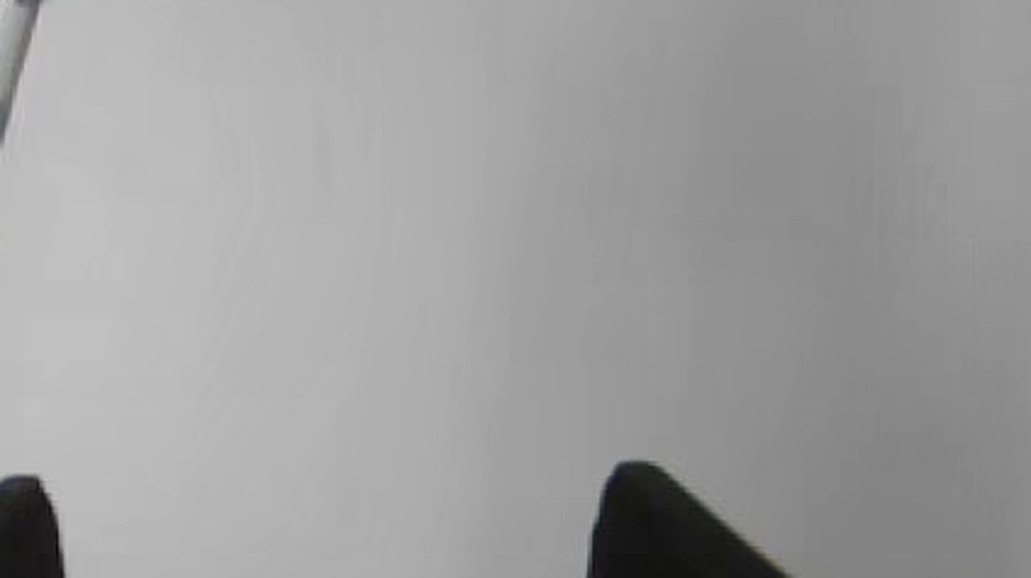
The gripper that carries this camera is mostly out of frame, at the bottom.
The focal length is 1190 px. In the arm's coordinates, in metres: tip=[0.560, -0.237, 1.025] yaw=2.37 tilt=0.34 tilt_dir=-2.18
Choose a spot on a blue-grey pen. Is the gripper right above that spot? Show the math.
Blue-grey pen: at (3, 32)
Going straight down, the gripper lands at: (361, 327)
Offset right in the image ≈ -0.101 m
Offset up in the image ≈ 0.087 m
Image right, in the arm's axes = (cos(yaw), sin(yaw)) = (cos(2.37), sin(2.37)) = (-0.717, 0.697)
Image up, in the arm's axes = (-sin(yaw), cos(yaw)) = (-0.697, -0.717)
Move = offset right × image right + offset up × image up = -0.101 × (-0.717, 0.697) + 0.087 × (-0.697, -0.717) = (0.012, -0.133) m
Goal = tip + move = (0.560, -0.237) + (0.012, -0.133) = (0.572, -0.370) m
Length of the move = √(0.012² + (-0.133)²) = 0.134 m
Lined up (within 0.02 m)? 0.134 ≥ 0.02, so no
